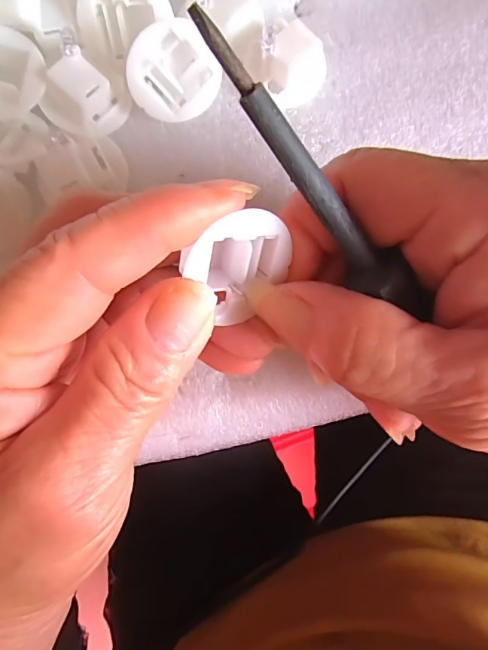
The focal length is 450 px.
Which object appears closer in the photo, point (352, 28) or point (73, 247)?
point (73, 247)

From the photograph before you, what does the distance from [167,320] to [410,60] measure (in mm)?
145

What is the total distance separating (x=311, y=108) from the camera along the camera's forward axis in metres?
0.170

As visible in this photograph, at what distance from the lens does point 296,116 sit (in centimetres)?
17.0

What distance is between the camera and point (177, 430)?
0.554 feet

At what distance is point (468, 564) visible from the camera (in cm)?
27.4

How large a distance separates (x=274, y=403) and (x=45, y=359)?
87 mm

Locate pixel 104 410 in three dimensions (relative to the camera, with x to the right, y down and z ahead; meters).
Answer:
(-0.032, 0.020, 0.103)

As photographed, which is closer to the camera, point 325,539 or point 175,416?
point 175,416

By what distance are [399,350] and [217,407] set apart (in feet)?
0.272

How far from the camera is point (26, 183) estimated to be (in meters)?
0.158

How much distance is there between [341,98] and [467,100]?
4.8 centimetres

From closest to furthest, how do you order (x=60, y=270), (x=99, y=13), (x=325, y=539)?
(x=60, y=270) → (x=99, y=13) → (x=325, y=539)

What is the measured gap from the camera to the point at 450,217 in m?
0.094

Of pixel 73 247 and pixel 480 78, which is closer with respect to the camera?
pixel 73 247

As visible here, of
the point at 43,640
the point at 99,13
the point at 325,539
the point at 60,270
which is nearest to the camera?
the point at 60,270

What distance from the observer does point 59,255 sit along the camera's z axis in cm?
9.4

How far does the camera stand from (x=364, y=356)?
0.104 metres

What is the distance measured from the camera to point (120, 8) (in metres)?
0.154

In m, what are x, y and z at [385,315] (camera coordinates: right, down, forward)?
(0.033, -0.002, 0.105)

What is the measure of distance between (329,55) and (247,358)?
12.3 centimetres

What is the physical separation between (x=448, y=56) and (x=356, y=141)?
0.049 metres

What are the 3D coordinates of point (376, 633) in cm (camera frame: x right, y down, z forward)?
(6.9, 15.9, 23.1)
